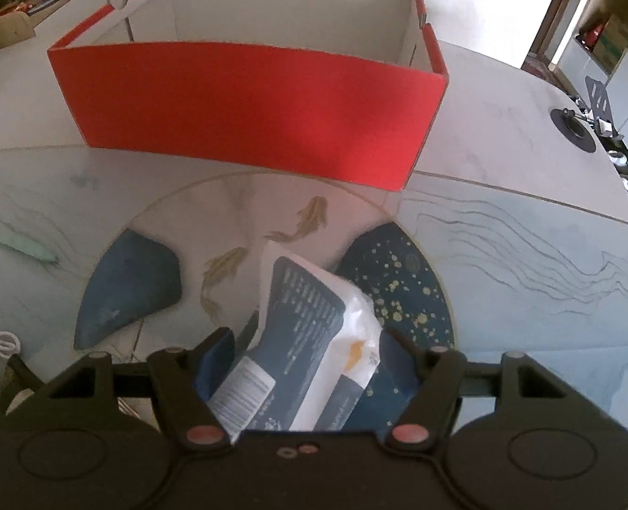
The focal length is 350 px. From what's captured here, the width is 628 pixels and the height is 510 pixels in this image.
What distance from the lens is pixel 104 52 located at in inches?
6.19

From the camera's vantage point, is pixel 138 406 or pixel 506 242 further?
pixel 506 242

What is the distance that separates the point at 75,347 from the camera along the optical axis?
170 mm

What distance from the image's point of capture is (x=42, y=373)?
0.158 metres

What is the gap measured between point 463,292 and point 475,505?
0.191 meters

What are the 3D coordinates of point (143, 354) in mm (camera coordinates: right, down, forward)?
(-97, 56, 173)

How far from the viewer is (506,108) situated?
1.044 ft

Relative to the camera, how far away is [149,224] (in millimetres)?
216

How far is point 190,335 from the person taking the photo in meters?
0.183

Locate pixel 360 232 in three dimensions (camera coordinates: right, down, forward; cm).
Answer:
(3.0, -1.5, 22.5)

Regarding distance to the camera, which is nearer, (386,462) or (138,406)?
(386,462)

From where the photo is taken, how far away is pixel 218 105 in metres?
0.195

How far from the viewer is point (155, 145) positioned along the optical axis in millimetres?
236

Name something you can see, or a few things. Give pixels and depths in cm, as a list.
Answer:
- black phone stand (573, 130): 31.9 cm
- red box (247, 111): 19.7 cm

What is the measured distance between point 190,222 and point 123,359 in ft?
0.324

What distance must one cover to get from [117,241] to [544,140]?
414 mm

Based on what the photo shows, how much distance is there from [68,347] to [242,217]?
0.144m

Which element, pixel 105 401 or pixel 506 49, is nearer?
pixel 105 401
